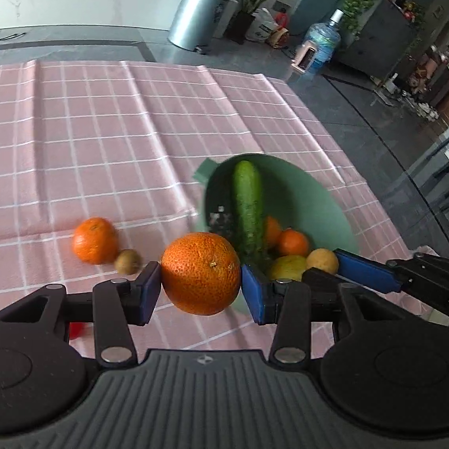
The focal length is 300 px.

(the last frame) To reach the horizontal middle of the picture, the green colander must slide left.
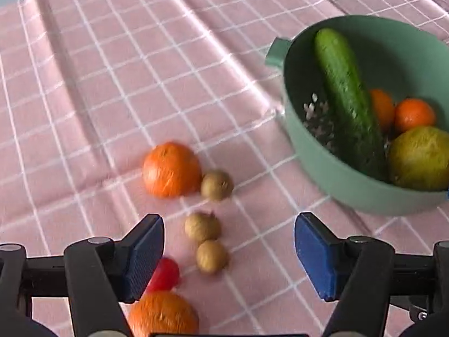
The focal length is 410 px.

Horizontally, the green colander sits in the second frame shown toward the right.
